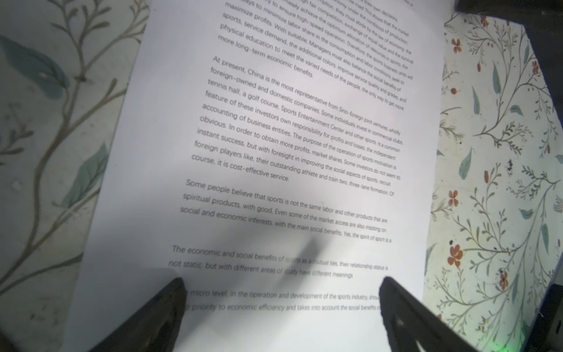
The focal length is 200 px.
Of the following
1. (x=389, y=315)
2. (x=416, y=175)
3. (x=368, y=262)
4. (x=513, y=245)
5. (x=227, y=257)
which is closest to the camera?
(x=389, y=315)

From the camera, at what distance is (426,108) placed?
0.17 meters

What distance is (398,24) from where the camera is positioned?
0.16 metres

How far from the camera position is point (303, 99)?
12.6 centimetres

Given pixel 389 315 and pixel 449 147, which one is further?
pixel 449 147

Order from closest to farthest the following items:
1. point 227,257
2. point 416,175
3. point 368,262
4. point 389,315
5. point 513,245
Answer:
point 389,315
point 227,257
point 368,262
point 416,175
point 513,245

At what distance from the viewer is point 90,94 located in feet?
0.29

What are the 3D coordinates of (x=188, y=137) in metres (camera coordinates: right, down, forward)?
(-0.048, -0.018, 0.102)

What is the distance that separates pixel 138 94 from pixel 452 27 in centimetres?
26.0

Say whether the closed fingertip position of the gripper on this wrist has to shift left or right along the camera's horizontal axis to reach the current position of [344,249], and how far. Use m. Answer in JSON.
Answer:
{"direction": "right", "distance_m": 0.042}

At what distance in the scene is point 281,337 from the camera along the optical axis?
11.4 cm

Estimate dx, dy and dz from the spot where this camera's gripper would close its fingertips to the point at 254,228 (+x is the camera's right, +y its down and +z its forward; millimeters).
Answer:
(-14, -23, 17)

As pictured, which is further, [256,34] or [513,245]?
[513,245]

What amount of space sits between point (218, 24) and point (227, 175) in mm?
78

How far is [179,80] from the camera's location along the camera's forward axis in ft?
0.33

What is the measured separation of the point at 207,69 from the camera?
0.11 metres

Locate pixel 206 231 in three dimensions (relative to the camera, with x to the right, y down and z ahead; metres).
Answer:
(-0.039, 0.027, 0.103)

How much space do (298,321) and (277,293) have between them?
0.071 feet

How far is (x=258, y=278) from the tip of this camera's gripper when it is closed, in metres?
0.02

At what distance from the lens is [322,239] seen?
126 millimetres

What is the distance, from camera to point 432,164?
0.541ft

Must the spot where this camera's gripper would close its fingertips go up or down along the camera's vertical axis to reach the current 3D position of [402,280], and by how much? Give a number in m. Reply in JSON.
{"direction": "down", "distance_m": 0.022}

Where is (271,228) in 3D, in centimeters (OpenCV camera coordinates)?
(-0.6, 2.8, 11.5)

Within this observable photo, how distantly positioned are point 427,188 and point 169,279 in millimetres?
190

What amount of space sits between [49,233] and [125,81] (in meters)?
0.07

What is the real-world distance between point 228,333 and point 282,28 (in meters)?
0.17

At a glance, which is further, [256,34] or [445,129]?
[445,129]
